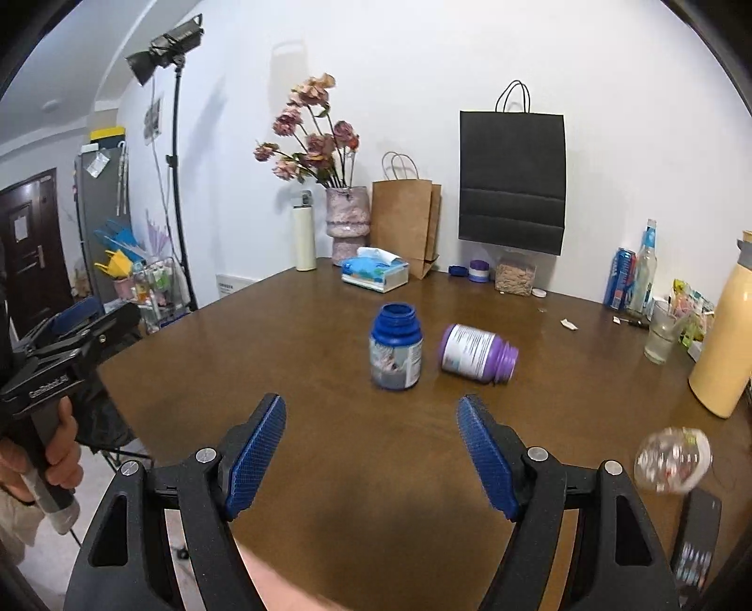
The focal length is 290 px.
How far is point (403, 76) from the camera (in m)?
0.622
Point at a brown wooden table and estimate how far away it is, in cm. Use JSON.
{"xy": [329, 470], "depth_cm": 24.7}
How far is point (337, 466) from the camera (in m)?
0.253
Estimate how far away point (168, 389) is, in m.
0.339
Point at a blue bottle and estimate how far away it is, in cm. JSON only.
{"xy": [396, 348], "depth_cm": 32.9}
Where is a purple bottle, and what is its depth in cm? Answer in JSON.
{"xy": [477, 354], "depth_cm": 33.8}
